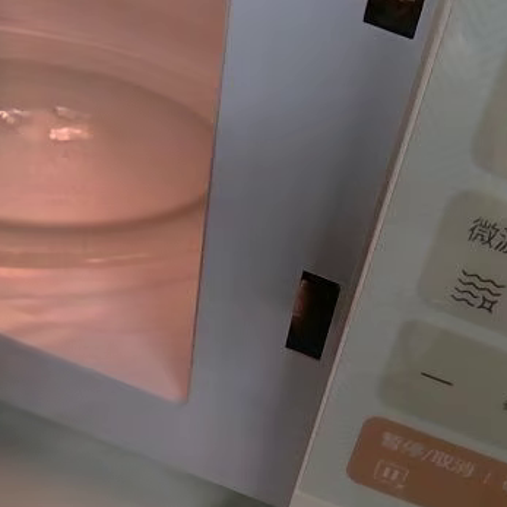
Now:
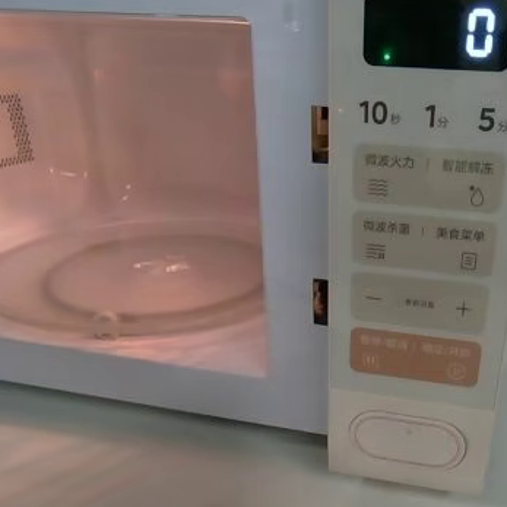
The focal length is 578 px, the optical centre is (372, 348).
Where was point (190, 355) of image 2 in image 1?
[51, 325]
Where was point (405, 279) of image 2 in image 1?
out of view
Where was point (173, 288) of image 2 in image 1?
[53, 174]
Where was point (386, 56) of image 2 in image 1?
out of view
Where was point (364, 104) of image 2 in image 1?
out of view
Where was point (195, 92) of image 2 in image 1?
out of view
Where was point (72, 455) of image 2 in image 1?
out of view
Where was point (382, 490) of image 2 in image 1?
out of view
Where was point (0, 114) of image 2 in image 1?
out of view
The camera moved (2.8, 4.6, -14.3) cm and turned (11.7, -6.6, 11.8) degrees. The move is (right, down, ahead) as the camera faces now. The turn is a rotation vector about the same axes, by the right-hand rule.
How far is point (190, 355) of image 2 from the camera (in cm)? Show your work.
Same point in image 1: (51, 325)
Lens distortion: small
Without the rotation = (51, 325) rotated by (-11.7, 6.6, -11.8) degrees = (141, 499)
Disparity in y = 499 - 355 = 144 px
Pixels from centre = 499 - 348 = 151 px
Depth = (focal length × move down - pixels from centre × move ahead) / disparity = (578 × 4.6 - 151 × (-14.3)) / 144 = (2658.8 - (-2159.3)) / 144 = 4818.1 / 144 = 33.5 cm
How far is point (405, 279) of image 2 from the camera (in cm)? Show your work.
Same point in image 1: out of view, so can't triangulate
Depth by eye ≈ 24.3 cm
